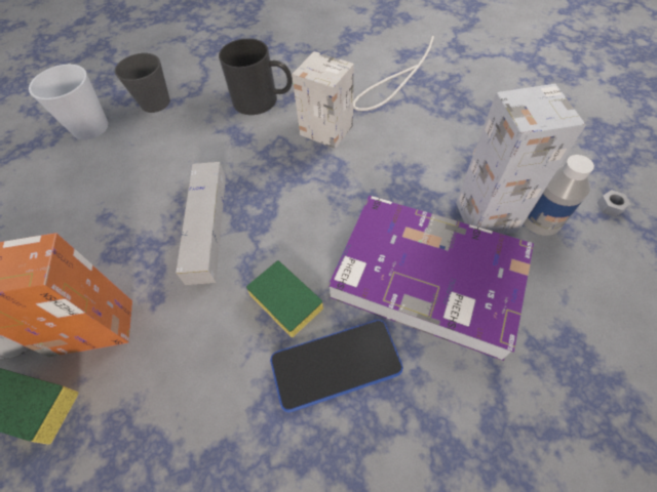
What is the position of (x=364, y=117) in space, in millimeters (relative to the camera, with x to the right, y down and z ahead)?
(65, -231, 719)

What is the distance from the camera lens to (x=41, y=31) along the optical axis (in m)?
0.918

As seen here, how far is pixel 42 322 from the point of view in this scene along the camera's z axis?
431 millimetres

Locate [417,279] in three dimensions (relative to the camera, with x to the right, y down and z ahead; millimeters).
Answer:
(112, 42, 505)

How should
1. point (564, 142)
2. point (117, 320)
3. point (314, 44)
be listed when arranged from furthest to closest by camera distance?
1. point (314, 44)
2. point (117, 320)
3. point (564, 142)

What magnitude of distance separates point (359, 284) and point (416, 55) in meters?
0.545

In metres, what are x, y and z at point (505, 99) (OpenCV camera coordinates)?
(0.192, -0.158, 0.434)

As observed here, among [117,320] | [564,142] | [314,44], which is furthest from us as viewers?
[314,44]

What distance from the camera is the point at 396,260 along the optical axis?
521 millimetres

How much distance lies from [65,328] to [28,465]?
0.156 m

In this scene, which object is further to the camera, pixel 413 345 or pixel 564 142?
pixel 413 345

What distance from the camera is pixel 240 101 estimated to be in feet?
2.344

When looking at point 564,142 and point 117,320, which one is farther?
point 117,320

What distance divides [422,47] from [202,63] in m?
0.452

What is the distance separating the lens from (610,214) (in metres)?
0.585

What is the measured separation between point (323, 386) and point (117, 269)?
341 millimetres

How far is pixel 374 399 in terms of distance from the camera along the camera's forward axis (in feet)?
1.530

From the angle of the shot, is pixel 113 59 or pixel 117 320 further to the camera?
pixel 113 59

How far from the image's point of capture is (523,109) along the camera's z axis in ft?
1.396

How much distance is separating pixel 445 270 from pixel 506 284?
0.075 meters

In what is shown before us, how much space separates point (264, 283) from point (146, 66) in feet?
1.647

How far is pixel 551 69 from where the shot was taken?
767 mm

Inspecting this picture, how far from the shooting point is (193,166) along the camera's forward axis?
2.044 ft
